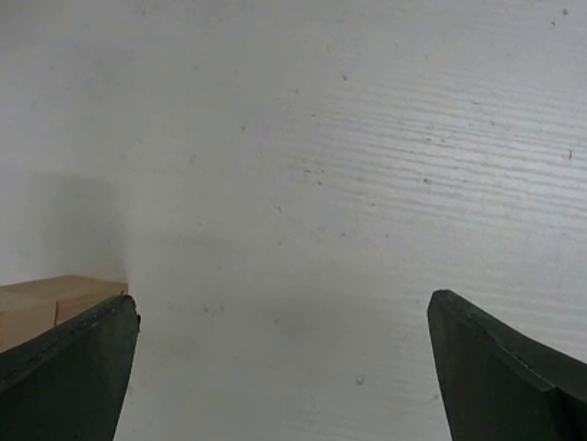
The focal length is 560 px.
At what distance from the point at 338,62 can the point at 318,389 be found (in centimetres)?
14.2

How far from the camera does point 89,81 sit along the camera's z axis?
0.846 feet

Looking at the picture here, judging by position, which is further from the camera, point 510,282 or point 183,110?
point 183,110

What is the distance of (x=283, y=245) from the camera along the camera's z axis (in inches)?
9.62

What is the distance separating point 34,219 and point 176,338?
0.088m

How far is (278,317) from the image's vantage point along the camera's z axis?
0.802 ft

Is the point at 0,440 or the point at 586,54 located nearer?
the point at 0,440

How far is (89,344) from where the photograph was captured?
0.117 meters

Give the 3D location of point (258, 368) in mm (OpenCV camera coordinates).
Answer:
(-16, 66, 245)

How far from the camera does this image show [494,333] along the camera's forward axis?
0.352 feet

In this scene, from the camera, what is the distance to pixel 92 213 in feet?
0.843

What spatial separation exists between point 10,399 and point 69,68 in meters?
0.208

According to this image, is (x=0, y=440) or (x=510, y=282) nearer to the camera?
(x=0, y=440)

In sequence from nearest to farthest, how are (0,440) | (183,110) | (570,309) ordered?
(0,440) < (570,309) < (183,110)

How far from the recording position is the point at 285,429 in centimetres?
24.3

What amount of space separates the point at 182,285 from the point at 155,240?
24 millimetres

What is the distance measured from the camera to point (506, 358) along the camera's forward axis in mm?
94

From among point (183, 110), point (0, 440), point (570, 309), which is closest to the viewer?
point (0, 440)

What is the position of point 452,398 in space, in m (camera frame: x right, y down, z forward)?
(0.036, 0.041, 0.125)

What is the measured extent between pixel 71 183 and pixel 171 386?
0.341ft

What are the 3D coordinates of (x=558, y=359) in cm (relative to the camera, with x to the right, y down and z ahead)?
(4.5, 2.4, 9.3)

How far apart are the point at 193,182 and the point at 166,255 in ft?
0.115

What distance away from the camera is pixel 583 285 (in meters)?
0.227
